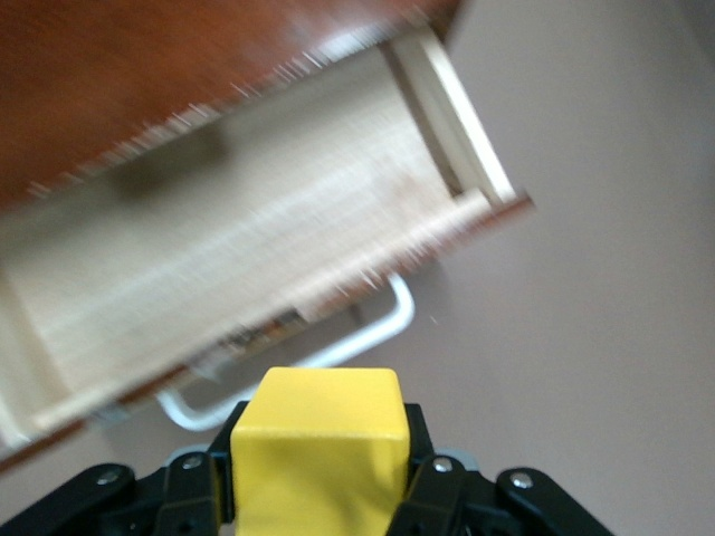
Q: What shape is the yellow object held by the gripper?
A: Block-shaped, like a cube
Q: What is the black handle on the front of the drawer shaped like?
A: The handle is white, and it's a bent bar
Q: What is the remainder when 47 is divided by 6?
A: The remainder is 5.
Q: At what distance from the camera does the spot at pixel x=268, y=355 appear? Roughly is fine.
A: 42 cm
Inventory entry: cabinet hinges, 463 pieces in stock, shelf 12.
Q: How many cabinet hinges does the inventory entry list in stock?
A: The entry lists 463 pieces in stock.
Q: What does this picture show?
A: A black gripper holds a yellow block near an open, empty-looking wooden drawer with a white handle, in a somewhat blurry view.
